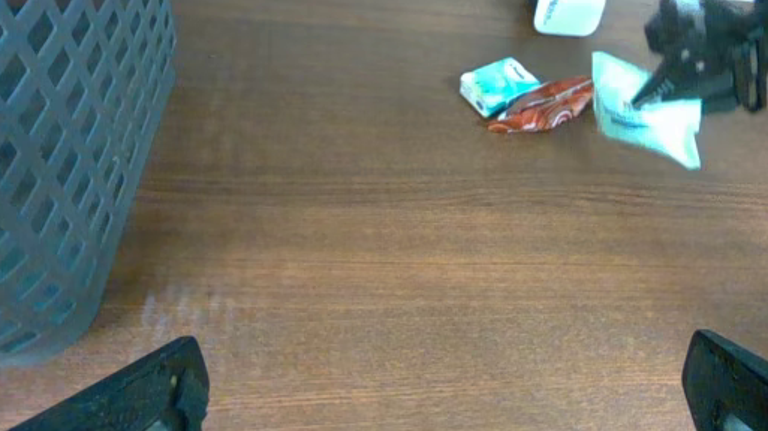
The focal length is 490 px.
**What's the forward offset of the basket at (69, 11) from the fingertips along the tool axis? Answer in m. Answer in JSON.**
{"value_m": 0.222}

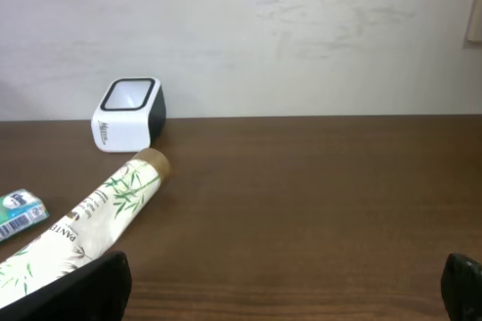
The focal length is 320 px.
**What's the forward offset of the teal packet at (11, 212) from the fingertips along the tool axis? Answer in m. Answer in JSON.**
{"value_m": 0.211}

